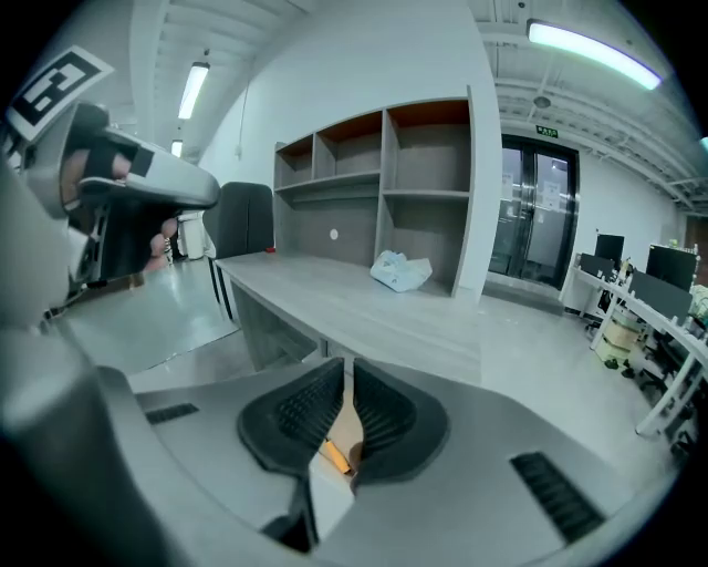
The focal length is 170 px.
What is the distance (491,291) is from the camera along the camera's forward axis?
2.248 m

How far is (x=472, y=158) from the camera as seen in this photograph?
0.306 meters

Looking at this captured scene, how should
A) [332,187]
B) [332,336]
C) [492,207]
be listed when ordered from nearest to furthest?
[332,336]
[492,207]
[332,187]

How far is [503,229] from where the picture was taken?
212.5 centimetres

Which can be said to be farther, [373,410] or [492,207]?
[492,207]

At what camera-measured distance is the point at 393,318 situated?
317 millimetres

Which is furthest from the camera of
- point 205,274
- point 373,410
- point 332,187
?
point 205,274

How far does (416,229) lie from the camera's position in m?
0.551

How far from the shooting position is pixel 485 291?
2300 millimetres

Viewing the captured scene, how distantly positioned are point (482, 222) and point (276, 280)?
2.171ft

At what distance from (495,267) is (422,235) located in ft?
9.405

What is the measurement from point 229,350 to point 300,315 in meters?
0.862

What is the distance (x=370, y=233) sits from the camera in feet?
2.175

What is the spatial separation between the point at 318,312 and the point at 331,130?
0.673m

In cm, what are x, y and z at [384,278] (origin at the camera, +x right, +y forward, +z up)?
(9.5, 48.8, 0.1)

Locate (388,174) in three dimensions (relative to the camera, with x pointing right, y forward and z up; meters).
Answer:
(0.115, 0.469, 0.330)

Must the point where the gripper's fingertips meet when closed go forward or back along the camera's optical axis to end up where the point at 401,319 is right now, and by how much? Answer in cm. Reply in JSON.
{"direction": "forward", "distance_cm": 20.8}

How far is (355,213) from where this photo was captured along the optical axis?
677mm

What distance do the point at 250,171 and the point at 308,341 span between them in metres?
1.454

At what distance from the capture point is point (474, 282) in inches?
18.96

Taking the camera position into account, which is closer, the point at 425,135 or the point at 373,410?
the point at 373,410

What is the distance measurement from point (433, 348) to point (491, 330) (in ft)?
6.100

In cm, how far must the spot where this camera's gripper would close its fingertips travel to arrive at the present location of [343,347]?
14.6

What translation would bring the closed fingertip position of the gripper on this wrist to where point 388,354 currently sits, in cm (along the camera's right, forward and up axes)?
(6.0, 11.9, -5.7)

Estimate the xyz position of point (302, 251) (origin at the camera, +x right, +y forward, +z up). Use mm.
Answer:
(-288, 928, 154)

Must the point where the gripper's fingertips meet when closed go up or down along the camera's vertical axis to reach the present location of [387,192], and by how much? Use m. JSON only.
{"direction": "up", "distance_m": 0.309}

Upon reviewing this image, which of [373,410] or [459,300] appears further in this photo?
[459,300]
